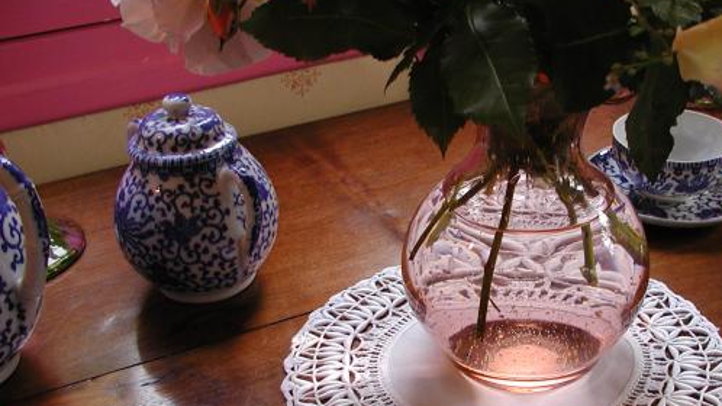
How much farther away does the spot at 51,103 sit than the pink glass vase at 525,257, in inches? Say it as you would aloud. fourteen inches
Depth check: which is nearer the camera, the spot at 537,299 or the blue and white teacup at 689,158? the spot at 537,299
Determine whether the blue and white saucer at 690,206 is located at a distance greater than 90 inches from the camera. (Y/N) N
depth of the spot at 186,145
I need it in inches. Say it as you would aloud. thirty-three inches
